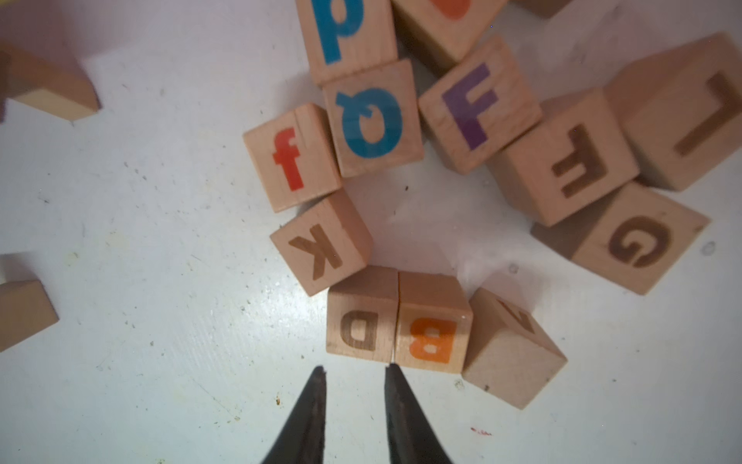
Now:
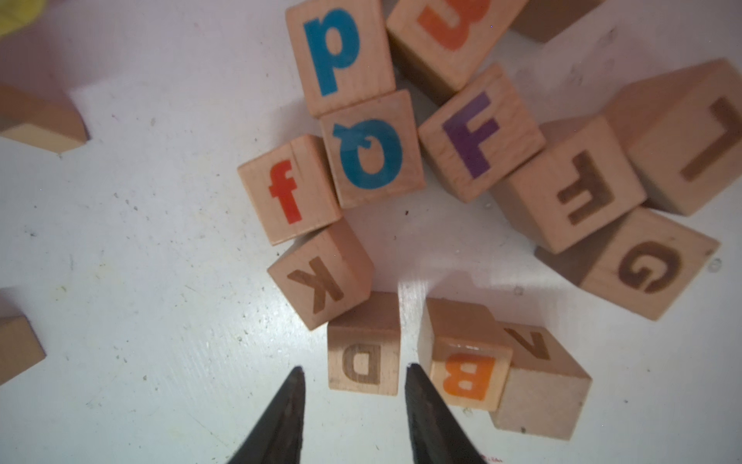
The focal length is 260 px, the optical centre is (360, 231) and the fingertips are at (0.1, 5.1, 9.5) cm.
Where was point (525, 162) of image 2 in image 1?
[522, 135]
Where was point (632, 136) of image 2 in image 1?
[629, 111]
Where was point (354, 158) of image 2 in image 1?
[355, 127]
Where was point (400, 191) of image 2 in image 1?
[399, 161]
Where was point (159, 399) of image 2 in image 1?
[165, 364]
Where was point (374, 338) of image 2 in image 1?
[372, 307]
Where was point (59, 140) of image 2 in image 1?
[72, 107]
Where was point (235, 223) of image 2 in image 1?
[240, 194]
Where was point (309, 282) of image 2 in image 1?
[309, 248]
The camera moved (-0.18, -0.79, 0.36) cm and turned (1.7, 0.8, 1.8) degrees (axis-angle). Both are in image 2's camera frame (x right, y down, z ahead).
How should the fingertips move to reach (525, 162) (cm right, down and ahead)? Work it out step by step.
Match in image 1: (522, 135)
Lens distortion: small
Without the rotation = (522, 135) rotated by (-1.7, -0.8, -1.8) degrees = (512, 140)
Parallax in y = 140 - 162 = -22 px
Pixels from centre = 140 - 231 = -91 px
Depth = (focal length × move down - pixels from centre × move ahead) / parallax = (260 × (-0.79) - (-91) × 0.36) / (-22) = (-205.4 - (-32.76)) / (-22) = -172.64 / (-22) = 7.8 cm
Right of the camera ≈ 5.0 cm
Down from the camera ≈ -1.9 cm
Offset = (right, down, depth) - fingertips = (5.0, -1.9, 7.8) - (0.1, 5.1, 9.5) = (4.9, -7.0, -1.7) cm
Between the fingers? no
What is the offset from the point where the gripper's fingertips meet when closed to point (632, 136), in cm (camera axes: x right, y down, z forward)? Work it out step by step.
Match in image 1: (629, 111)
Lens distortion: small
Without the rotation = (629, 111) rotated by (-1.7, -0.8, -1.8) degrees = (614, 114)
Parallax in y = 114 - 136 = -22 px
Pixels from centre = 114 - 231 = -117 px
Depth = (focal length × move down - pixels from centre × move ahead) / parallax = (260 × (-0.79) - (-117) × 0.36) / (-22) = (-205.4 - (-42.12)) / (-22) = -163.28 / (-22) = 7.4 cm
Right of the camera ≈ 7.8 cm
Down from the camera ≈ -2.5 cm
Offset = (right, down, depth) - fingertips = (7.8, -2.5, 7.4) - (0.1, 5.1, 9.5) = (7.7, -7.6, -2.1) cm
Between the fingers? no
